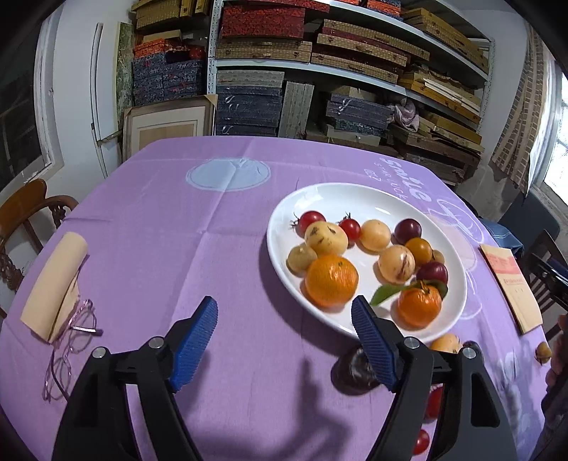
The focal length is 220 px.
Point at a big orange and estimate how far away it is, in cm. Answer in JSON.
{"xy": [332, 279], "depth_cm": 17.4}
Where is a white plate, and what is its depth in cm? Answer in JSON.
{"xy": [332, 199], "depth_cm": 31.6}
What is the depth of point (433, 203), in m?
0.423
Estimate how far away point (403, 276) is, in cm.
20.6
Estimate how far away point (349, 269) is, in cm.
18.2
